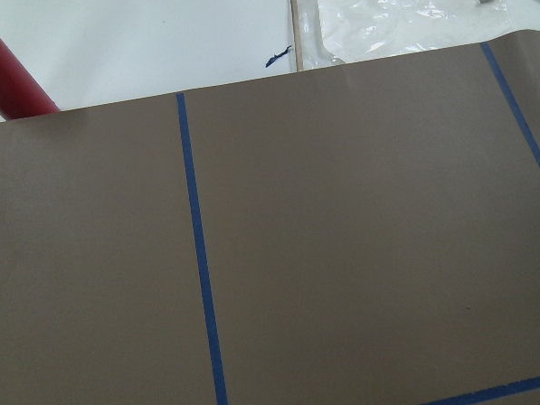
(1) I'm trying to figure out how much farther back the spot at 305,94 is than the spot at 88,257. Any idea in centimeters?
Solution: 7.1 cm
(2) closer one? the spot at 161,334 / the spot at 379,52
Solution: the spot at 161,334
(3) the depth at the spot at 473,277 in centimeters?
Solution: 43.7 cm
